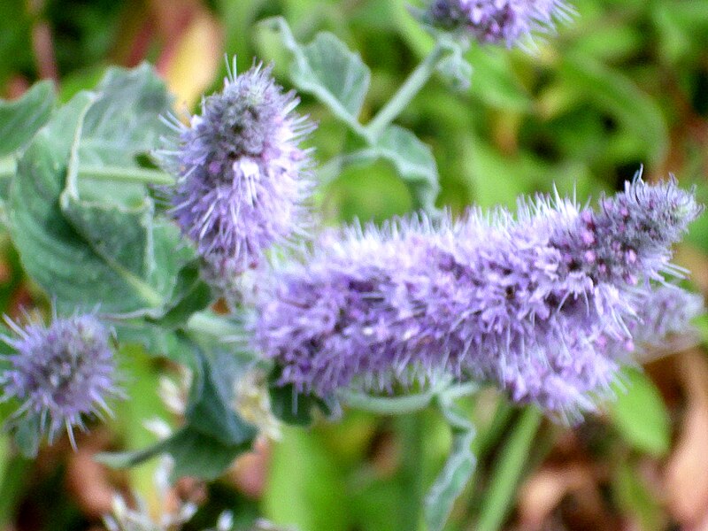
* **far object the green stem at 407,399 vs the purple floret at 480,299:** the green stem
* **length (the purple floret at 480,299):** 5.8cm
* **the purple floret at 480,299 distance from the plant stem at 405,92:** 5.4cm
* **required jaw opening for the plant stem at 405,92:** 0.3cm
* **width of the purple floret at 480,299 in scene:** 2.3cm
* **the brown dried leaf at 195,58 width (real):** 1.2cm
